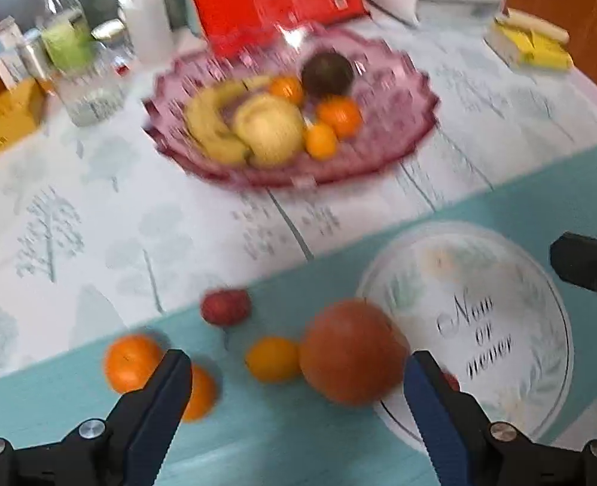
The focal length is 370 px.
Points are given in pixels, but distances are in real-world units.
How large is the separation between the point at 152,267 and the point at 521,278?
326 millimetres

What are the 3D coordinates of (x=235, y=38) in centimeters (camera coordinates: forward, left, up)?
(38.6, 7.4, 24.4)

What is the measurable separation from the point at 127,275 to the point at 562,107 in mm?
629

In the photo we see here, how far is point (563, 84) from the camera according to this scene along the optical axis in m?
0.480

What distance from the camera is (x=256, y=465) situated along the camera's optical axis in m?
0.213

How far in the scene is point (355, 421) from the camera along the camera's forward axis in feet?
0.753

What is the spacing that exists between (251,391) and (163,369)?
0.158m

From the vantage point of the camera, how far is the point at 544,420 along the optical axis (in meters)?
0.218

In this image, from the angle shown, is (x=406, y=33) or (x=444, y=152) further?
(x=406, y=33)

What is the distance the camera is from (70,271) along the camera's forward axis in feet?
0.963

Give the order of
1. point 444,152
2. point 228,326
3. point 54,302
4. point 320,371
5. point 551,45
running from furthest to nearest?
1. point 551,45
2. point 444,152
3. point 54,302
4. point 228,326
5. point 320,371

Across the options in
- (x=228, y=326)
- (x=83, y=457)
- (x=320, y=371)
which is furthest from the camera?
(x=228, y=326)

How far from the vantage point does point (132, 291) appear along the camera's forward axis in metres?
0.284

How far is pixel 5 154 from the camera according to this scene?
1.302ft

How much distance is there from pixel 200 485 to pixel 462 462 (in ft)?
0.680

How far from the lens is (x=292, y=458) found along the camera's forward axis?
0.216m

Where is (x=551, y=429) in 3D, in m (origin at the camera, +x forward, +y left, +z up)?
(0.213, -0.202, -0.144)

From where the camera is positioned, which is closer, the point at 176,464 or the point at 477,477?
the point at 477,477

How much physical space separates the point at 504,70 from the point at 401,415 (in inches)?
21.26

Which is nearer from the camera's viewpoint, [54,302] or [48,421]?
[48,421]

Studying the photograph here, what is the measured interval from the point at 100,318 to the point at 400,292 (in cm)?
24.7

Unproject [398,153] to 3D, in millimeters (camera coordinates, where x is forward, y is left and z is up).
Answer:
(267, -75, 68)

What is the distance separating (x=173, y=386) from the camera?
97 mm
